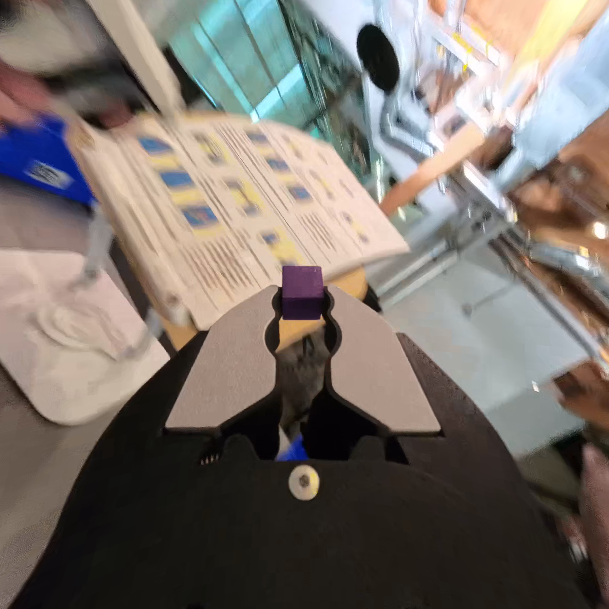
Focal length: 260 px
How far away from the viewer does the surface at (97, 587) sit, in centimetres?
3.8cm or so.
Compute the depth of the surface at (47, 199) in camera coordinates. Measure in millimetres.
The depth is 403mm.
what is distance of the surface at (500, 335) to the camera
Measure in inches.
Around 153.0in.
